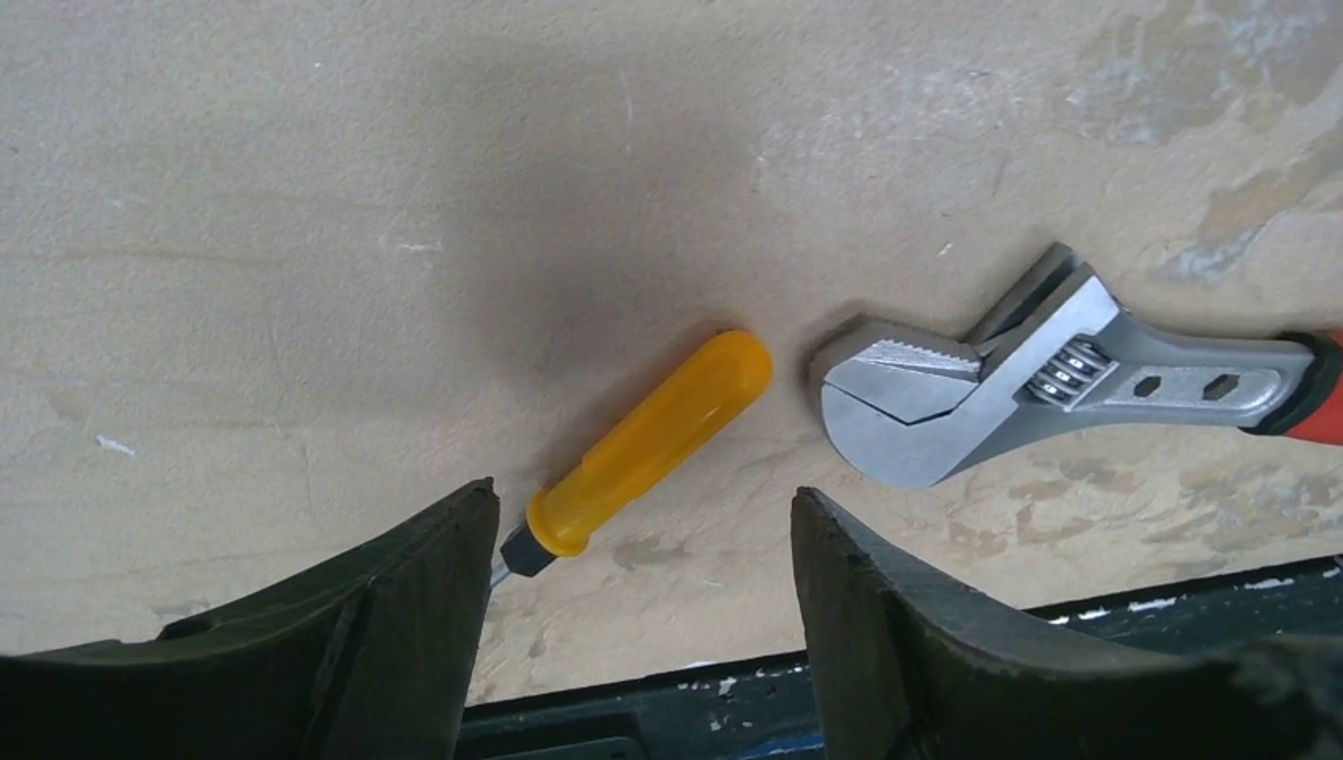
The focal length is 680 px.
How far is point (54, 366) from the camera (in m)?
0.144
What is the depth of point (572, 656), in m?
0.234
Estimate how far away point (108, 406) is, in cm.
15.1
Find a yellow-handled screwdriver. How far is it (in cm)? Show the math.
Location: (650, 440)
Edges: (610, 431), (656, 484)
Span in the image = √((656 - 610)² + (484 - 431)²) = 70 px
True span ≈ 1.7 cm
Distance from the camera = focal length · true span / span in the image = 680 · 1.7 / 70 = 16.5 cm
